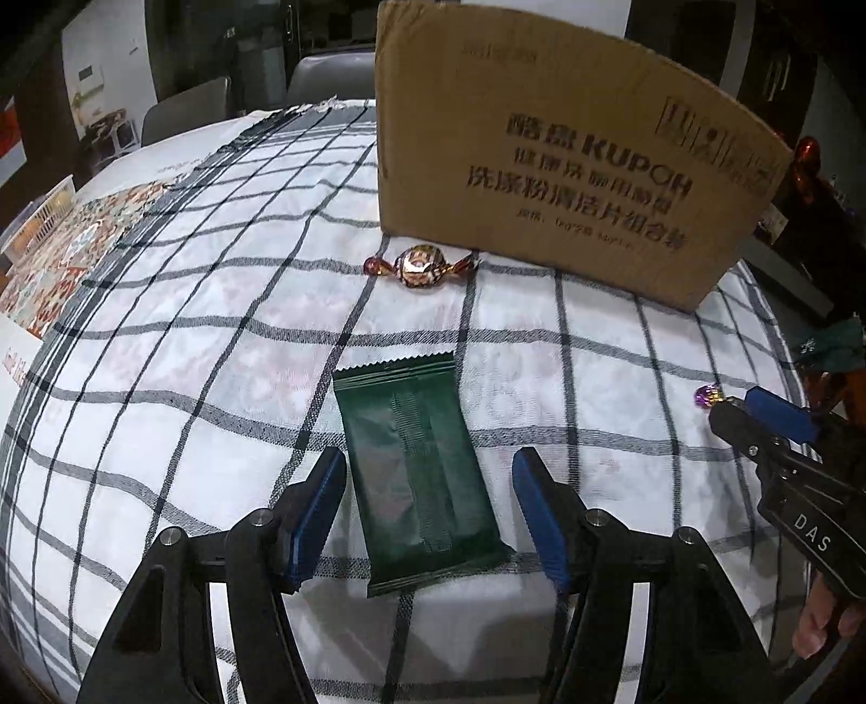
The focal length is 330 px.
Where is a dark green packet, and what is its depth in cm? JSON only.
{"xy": [428, 521], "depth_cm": 10.7}
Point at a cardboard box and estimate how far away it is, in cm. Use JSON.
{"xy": [530, 138], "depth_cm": 12.7}
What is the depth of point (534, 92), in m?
0.105
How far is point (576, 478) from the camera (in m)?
0.127
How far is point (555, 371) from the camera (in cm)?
15.5
